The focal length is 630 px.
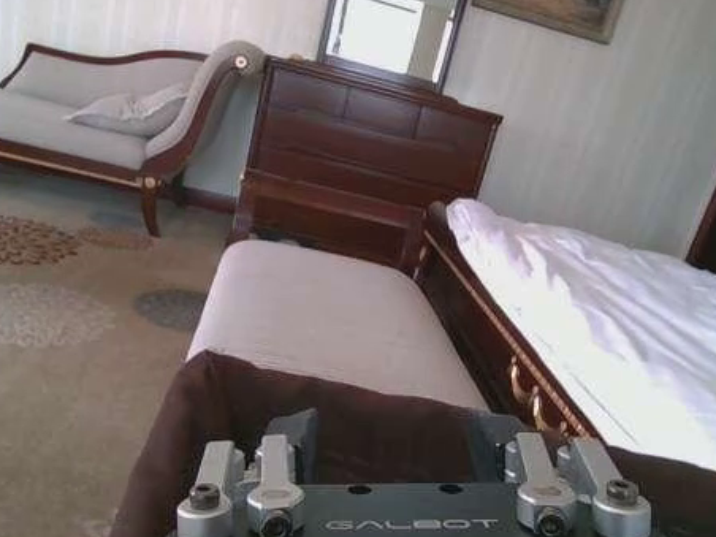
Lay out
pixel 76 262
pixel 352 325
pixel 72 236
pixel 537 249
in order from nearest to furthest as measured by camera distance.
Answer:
1. pixel 352 325
2. pixel 537 249
3. pixel 76 262
4. pixel 72 236

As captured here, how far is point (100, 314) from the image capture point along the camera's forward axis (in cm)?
193.4

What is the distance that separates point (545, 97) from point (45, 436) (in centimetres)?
309.2

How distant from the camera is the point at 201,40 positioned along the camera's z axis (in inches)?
128.02

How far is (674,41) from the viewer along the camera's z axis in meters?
3.494

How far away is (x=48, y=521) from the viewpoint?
1.107 m

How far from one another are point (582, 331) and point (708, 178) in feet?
11.416

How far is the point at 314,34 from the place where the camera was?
10.783 ft

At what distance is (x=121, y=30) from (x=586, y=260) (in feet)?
9.091

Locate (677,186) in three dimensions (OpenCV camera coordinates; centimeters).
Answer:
(191.5, -49.2, 374.3)

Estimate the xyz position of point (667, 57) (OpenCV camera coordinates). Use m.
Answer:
(1.738, -1.181, 3.518)

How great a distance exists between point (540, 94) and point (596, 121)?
373mm

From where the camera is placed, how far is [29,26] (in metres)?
3.129

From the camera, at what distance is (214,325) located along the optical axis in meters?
1.047

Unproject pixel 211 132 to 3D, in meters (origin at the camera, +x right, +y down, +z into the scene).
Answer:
(-0.682, -0.633, 2.936)

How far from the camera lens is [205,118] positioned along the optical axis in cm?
266.0

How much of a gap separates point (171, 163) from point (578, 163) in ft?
7.554

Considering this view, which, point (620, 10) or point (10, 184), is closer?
point (10, 184)

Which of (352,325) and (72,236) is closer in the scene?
(352,325)

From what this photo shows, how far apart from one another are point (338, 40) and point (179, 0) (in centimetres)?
82.0

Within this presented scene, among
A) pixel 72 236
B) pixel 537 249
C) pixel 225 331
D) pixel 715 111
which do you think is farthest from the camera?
pixel 715 111

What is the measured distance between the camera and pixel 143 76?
10.191 feet
